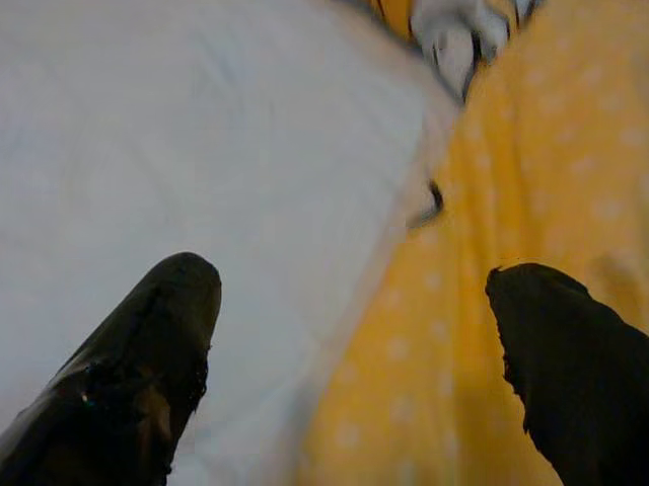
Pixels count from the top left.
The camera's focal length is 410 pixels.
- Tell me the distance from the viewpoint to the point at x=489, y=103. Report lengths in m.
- Roughly 0.245 m.
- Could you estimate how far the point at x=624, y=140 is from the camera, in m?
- 0.193 m from the camera.
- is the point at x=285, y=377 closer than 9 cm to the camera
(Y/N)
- N
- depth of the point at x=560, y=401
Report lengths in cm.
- Roughly 7.3 cm from the viewpoint.
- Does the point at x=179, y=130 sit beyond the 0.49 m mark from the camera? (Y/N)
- N
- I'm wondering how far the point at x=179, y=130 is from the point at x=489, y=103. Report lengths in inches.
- Estimated: 8.0 in.
